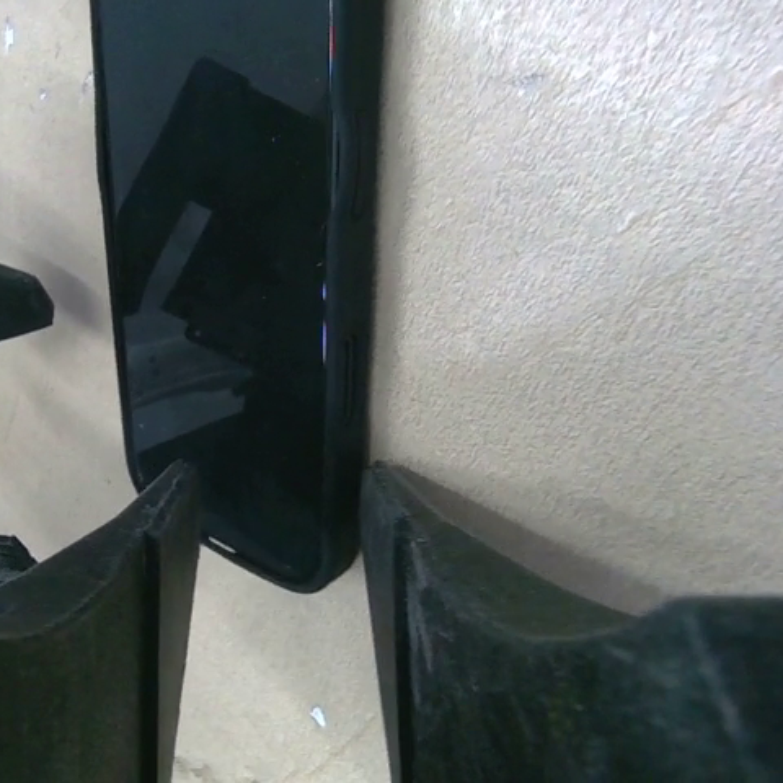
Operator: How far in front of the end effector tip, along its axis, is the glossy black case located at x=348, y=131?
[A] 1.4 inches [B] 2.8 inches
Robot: A
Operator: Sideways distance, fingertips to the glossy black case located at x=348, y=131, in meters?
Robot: 0.012 meters to the right
